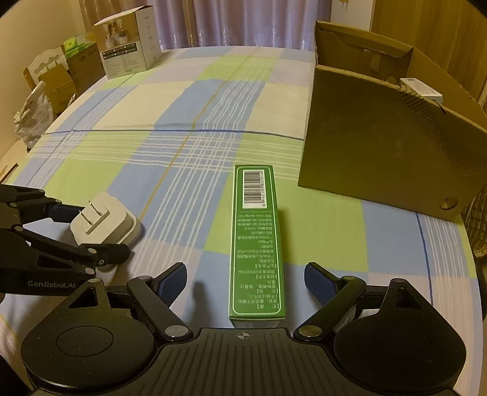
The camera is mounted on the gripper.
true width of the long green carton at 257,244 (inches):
1
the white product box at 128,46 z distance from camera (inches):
16
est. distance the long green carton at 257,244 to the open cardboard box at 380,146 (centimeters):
14
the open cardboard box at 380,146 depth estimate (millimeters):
162
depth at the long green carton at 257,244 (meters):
0.12
